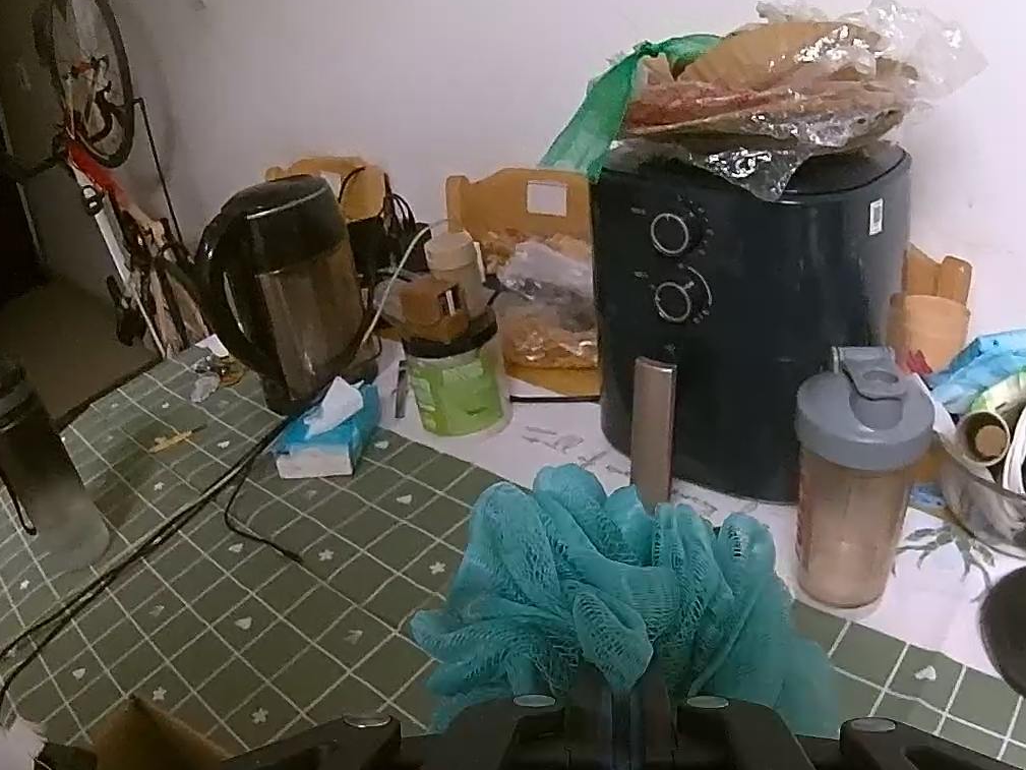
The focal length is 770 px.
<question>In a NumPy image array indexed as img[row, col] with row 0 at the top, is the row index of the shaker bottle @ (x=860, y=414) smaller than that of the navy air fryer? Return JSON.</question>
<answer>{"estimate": "no"}</answer>
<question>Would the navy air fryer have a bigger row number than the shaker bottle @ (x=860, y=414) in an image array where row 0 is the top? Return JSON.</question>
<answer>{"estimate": "no"}</answer>
